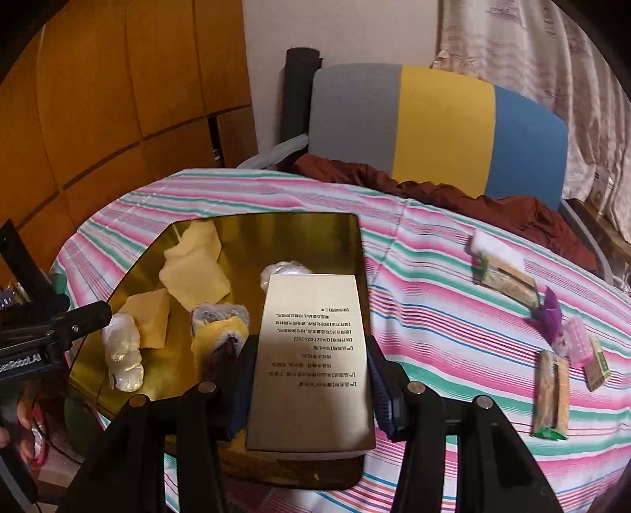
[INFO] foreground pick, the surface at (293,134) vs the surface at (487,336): the surface at (487,336)
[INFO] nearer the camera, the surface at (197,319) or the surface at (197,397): the surface at (197,397)
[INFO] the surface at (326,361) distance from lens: 99mm
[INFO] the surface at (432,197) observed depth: 411mm
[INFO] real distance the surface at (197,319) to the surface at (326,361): 128mm
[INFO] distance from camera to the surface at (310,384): 92mm
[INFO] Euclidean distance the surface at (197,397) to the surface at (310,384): 45mm
